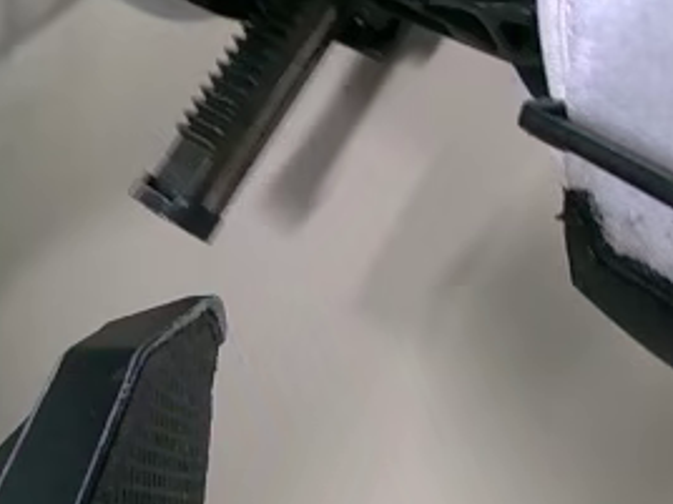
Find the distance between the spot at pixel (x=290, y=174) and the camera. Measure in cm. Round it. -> Around 22 cm.
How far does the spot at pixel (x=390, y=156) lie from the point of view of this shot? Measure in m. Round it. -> Around 0.20 m.
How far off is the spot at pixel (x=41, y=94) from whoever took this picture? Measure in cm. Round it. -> Around 29 cm.
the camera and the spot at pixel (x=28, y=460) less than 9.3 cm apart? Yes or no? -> Yes.
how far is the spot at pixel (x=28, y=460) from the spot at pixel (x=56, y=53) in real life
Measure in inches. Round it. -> Around 10 in.
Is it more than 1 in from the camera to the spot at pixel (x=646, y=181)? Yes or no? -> Yes.
